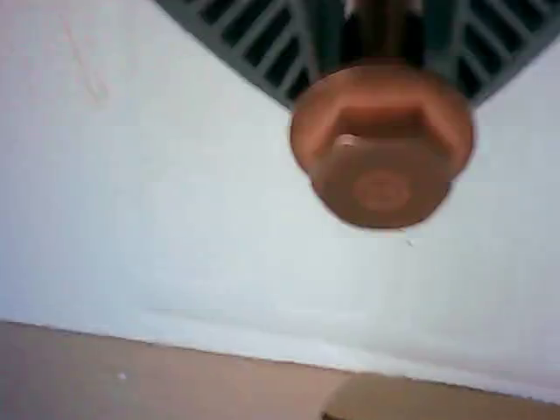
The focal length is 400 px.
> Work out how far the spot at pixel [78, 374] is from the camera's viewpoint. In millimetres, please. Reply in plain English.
Roughly 289 millimeters from the viewpoint.
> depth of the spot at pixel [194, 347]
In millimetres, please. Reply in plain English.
It's about 320 millimeters away.
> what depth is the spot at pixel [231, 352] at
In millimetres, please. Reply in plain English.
330 millimeters from the camera.
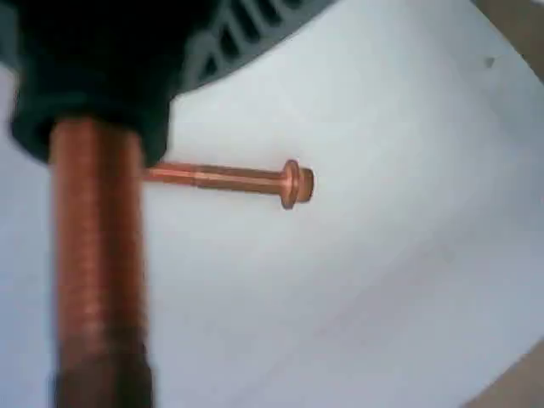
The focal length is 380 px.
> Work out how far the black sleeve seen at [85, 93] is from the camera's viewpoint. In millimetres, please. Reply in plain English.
Roughly 73 millimeters from the viewpoint.
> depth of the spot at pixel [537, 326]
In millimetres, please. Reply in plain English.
It's about 253 millimeters away.
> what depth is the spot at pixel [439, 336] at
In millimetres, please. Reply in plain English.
262 millimeters from the camera.
